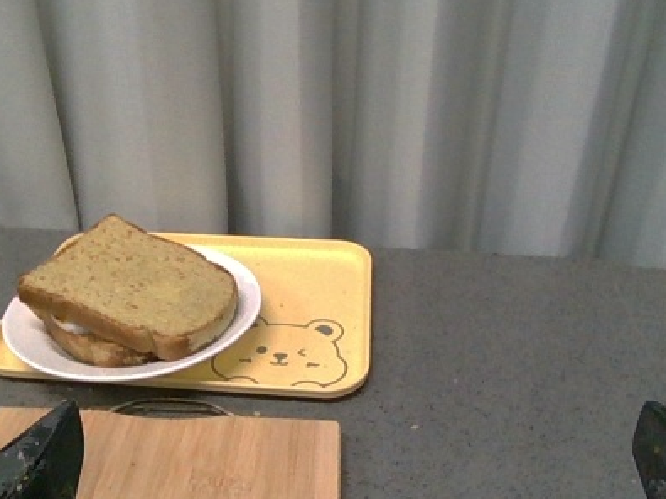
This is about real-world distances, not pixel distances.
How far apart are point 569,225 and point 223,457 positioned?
44.6cm

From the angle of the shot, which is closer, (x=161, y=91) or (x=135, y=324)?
(x=135, y=324)

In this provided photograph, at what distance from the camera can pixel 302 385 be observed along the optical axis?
513 mm

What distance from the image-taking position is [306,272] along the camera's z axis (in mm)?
662

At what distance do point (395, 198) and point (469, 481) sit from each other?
1.118ft

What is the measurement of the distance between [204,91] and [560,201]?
0.370 m

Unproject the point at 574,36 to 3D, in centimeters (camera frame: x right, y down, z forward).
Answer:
(21.3, -18.9, 61.3)

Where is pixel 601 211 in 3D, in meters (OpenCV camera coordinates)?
(0.281, -0.040, 0.726)

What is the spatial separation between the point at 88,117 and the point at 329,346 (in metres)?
0.351

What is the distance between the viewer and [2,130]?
66.1 centimetres

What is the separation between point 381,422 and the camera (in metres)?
0.485

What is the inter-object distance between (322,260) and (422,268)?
101mm

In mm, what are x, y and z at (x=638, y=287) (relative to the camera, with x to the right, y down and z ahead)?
(294, 37, 667)

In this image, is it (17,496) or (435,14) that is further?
(435,14)

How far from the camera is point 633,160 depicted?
69.9cm

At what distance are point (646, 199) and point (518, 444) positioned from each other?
1.159ft

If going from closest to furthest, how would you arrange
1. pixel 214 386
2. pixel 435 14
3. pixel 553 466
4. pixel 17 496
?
pixel 17 496 < pixel 553 466 < pixel 214 386 < pixel 435 14

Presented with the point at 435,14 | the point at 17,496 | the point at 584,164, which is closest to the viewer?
the point at 17,496

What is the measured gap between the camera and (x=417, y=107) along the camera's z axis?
0.651 metres

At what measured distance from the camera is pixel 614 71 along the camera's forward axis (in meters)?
0.631

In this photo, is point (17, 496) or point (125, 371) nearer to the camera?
point (17, 496)

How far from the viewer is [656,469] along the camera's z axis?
0.316ft

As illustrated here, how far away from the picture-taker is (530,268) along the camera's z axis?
0.692 m
